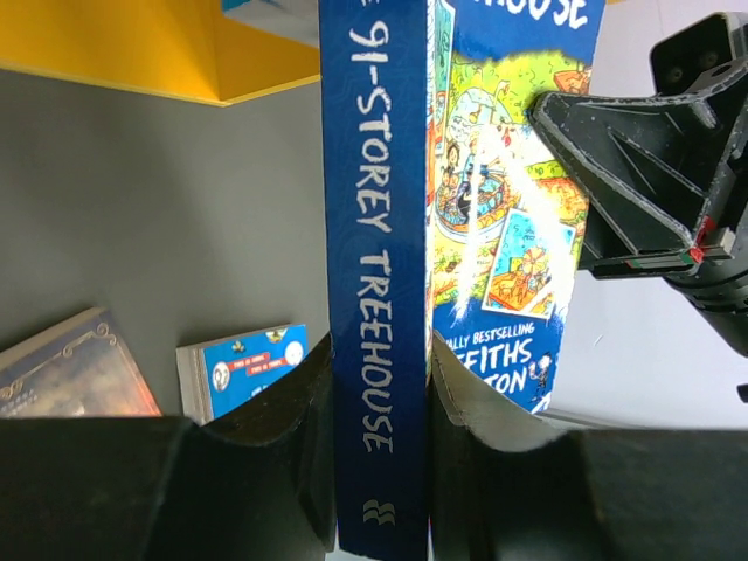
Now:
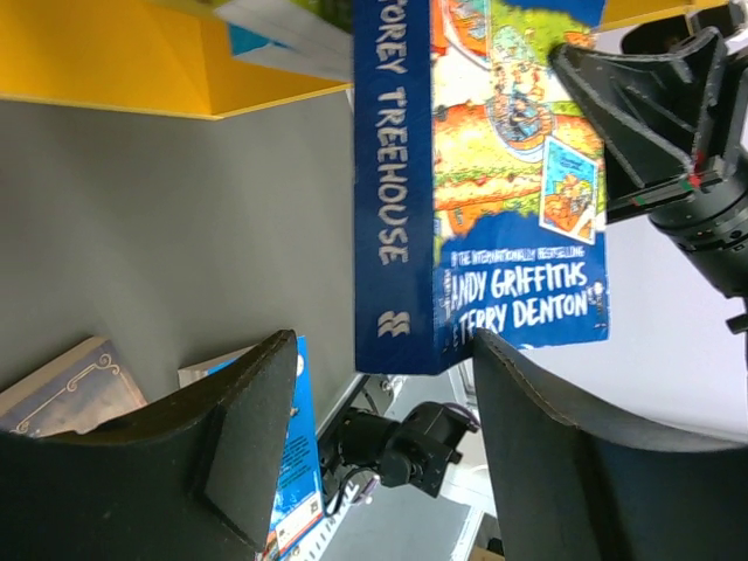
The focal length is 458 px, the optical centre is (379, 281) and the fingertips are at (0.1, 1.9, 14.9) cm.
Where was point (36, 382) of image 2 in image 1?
[33, 345]
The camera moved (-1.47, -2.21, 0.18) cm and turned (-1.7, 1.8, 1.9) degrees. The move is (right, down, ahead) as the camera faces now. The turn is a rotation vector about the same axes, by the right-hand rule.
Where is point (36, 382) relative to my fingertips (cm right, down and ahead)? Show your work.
Match in image 1: (33, 345)
Lens distortion: small
Corrected for the turn = (33, 345) rotated by (1.7, -1.8, -1.9) degrees = (14, 344)
Shift in y = 344 - 382 = -38 px
Pixels from centre = 344 - 281 = 63 px
Depth = (focal length × move down - pixels from centre × move ahead) / shift = (458 × (-2.21) - 63 × 0.18) / (-38) = (-1012.18 - 11.34) / (-38) = -1023.52 / (-38) = 26.9 cm
Right of the camera ≈ -20.5 cm
Down from the camera ≈ 6.0 cm
From the fingertips = (right, down, depth) - fingertips = (-20.5, 6.0, 26.9) - (0.1, 1.9, 14.9) = (-20.6, 4.1, 12.0) cm
Would closing now pinch that exact spot? no
